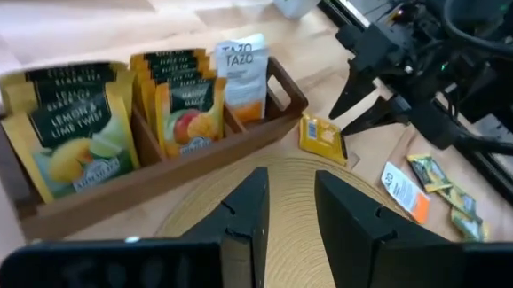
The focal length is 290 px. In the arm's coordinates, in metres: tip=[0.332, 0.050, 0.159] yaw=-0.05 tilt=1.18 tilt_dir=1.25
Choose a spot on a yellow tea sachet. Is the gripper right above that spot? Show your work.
Yellow tea sachet: pixel (321, 140)
Spot straight below the gripper: (170, 280)
Error right in the picture ~ 0.148 m
Error up in the picture ~ 0.184 m
Picture right, in the arm's axes = (cos(yaw), sin(yaw)) = (cos(-0.05), sin(-0.05)) = (0.999, -0.050)
Picture up, in the arm's axes = (-sin(yaw), cos(yaw)) = (0.050, 0.999)
Move = error right * picture right + error up * picture up = 0.148 * (0.999, -0.050) + 0.184 * (0.050, 0.999) = (0.157, 0.176) m
Goal = tip + move = (0.332, 0.050) + (0.157, 0.176) = (0.489, 0.226) m
Distance to move = sqrt(0.157**2 + 0.176**2) = 0.236 m
Lined up (within 0.02 m)? 0.236 >= 0.02, so no
